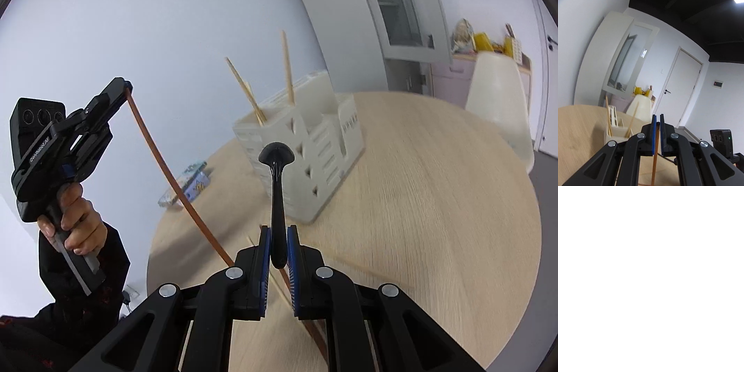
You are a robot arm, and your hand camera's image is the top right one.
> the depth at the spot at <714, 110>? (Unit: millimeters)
About 2136 millimeters.
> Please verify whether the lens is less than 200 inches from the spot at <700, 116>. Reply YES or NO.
YES.
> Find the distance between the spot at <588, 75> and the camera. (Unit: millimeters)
About 977 millimeters.
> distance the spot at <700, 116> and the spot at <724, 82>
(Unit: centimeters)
About 129.8 centimeters.
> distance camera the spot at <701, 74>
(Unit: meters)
About 2.730 meters.
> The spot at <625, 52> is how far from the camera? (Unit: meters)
About 1.060 meters.
